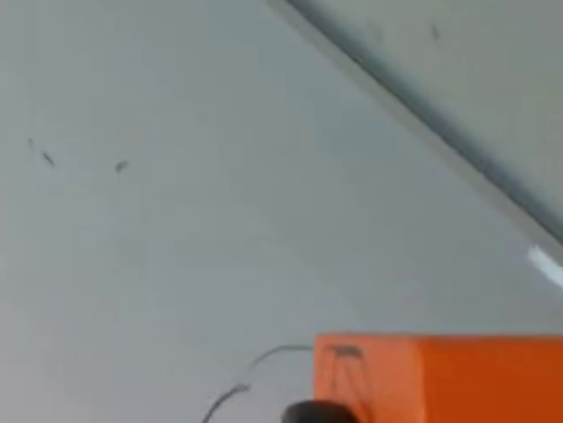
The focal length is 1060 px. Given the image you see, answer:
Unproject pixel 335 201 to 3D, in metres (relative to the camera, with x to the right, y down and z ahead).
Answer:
(0.026, -0.005, 0.529)

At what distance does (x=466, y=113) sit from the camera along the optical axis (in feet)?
1.933

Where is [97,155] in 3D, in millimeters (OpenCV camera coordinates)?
(-89, -27, 512)

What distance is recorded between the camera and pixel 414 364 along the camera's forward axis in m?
0.103

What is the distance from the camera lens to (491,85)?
1.982 feet

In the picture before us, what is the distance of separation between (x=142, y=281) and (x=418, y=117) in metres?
0.188

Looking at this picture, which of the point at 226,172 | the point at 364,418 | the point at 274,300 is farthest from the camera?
the point at 226,172

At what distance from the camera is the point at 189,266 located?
0.490 meters

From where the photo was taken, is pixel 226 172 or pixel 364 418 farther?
pixel 226 172

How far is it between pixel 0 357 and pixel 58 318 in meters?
0.030

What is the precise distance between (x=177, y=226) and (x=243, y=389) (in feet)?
0.280

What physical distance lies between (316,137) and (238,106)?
1.70 inches

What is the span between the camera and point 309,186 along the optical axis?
531 millimetres

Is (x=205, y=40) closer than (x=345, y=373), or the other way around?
(x=345, y=373)

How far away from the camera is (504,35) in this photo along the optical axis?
629 millimetres

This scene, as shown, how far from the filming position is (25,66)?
1.745 feet

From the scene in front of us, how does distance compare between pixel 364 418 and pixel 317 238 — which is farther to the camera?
pixel 317 238

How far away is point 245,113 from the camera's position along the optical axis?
547 millimetres

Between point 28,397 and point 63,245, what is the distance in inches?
2.96

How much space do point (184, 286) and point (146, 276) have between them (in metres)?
0.018

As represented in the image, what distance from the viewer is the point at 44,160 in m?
0.504

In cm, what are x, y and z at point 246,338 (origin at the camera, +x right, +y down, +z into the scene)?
(-1.6, 5.7, 47.7)

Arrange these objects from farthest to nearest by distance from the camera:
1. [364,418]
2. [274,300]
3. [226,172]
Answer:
[226,172]
[274,300]
[364,418]
